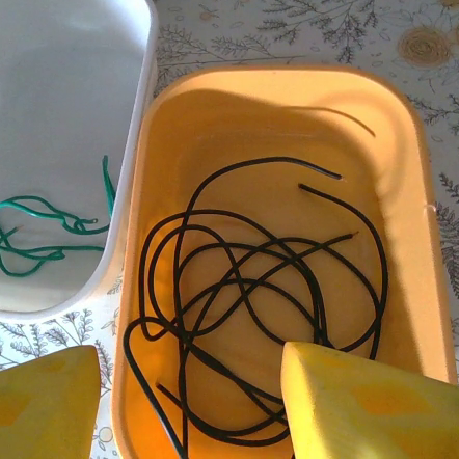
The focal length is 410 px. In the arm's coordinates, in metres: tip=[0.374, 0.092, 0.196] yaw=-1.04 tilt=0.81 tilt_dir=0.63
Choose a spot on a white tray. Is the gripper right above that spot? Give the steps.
White tray: at (132, 147)
Where the gripper would land: (217, 364)
Error right in the picture ~ -0.043 m
Error up in the picture ~ 0.122 m
Picture right, in the arm's axes = (cos(yaw), sin(yaw)) = (cos(-1.04), sin(-1.04)) = (0.506, -0.862)
Picture up, in the arm's axes = (-sin(yaw), cos(yaw)) = (0.862, 0.506)
Move = error right * picture right + error up * picture up = -0.043 * (0.506, -0.862) + 0.122 * (0.862, 0.506) = (0.083, 0.099) m
Goal = tip + move = (0.374, 0.092) + (0.083, 0.099) = (0.457, 0.191) m
Distance to move = sqrt(0.083**2 + 0.099**2) = 0.129 m
Lined up (within 0.02 m)? 0.129 >= 0.02, so no
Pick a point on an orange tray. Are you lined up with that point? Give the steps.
Orange tray: at (266, 77)
Where the gripper would land: (217, 364)
Error right in the picture ~ 0.040 m
Error up in the picture ~ 0.168 m
Picture right, in the arm's axes = (cos(yaw), sin(yaw)) = (cos(-1.04), sin(-1.04)) = (0.506, -0.862)
Picture up, in the arm's axes = (-sin(yaw), cos(yaw)) = (0.862, 0.506)
Move = error right * picture right + error up * picture up = 0.040 * (0.506, -0.862) + 0.168 * (0.862, 0.506) = (0.165, 0.051) m
Goal = tip + move = (0.374, 0.092) + (0.165, 0.051) = (0.539, 0.143) m
Distance to move = sqrt(0.165**2 + 0.051**2) = 0.173 m
Lined up (within 0.02 m)? 0.173 >= 0.02, so no
